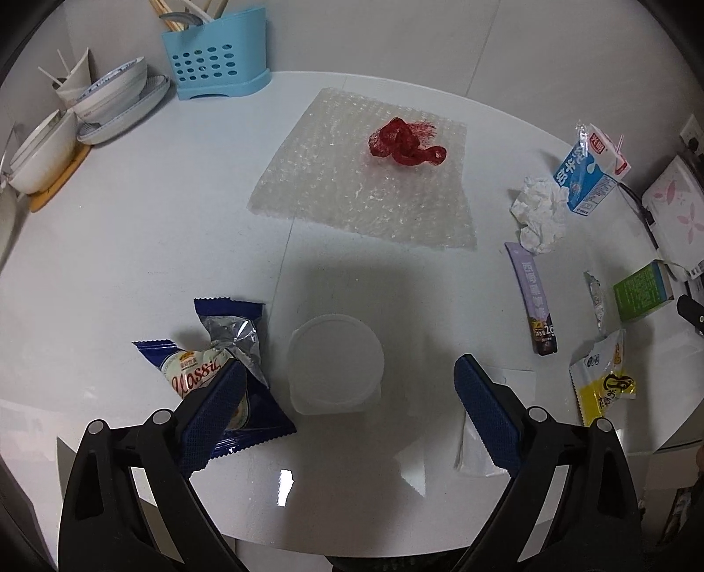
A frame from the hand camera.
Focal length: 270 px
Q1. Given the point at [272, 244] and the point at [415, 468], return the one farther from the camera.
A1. The point at [272, 244].

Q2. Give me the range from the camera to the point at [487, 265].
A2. 7.8 in.

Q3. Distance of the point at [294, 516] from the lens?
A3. 4.7 in.

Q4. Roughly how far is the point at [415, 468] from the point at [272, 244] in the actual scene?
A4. 7.1 in.

